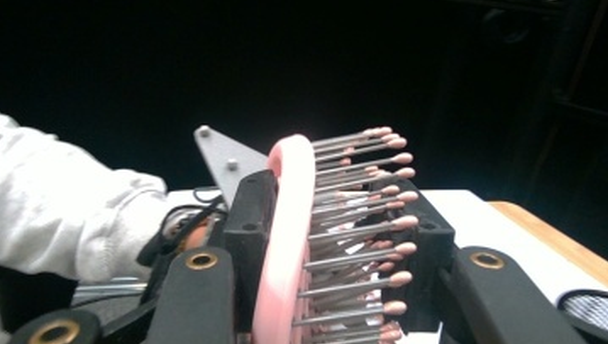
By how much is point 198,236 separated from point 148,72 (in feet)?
3.143

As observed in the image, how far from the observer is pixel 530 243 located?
0.511 metres

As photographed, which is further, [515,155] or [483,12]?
[515,155]

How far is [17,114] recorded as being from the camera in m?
1.013

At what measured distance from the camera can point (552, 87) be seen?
128.6 cm

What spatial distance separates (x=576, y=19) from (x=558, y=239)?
3.232ft

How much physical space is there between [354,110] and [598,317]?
957 mm

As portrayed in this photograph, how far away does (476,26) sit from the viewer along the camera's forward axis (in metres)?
1.245

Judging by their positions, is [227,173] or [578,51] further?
[578,51]

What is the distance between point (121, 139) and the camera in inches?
43.66

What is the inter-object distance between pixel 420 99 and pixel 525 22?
42.4 cm

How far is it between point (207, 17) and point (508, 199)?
1.257 metres

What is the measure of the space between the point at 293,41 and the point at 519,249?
2.819 feet

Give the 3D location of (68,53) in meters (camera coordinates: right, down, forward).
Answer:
(-0.645, -0.325, 0.983)

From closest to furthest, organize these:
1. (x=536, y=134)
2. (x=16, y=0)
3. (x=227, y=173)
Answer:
1. (x=227, y=173)
2. (x=16, y=0)
3. (x=536, y=134)

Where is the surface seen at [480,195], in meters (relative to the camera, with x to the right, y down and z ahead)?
(0.715, 0.097, 1.518)

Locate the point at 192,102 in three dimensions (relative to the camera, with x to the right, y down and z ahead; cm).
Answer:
(-34.2, -21.2, 111.6)

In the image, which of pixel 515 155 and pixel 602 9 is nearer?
pixel 602 9

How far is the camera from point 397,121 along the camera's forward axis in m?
1.320

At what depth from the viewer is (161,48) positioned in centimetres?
103.3

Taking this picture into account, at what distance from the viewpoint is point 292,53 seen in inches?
44.52

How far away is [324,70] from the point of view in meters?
1.179

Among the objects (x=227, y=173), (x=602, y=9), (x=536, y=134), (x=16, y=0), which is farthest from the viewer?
(x=536, y=134)
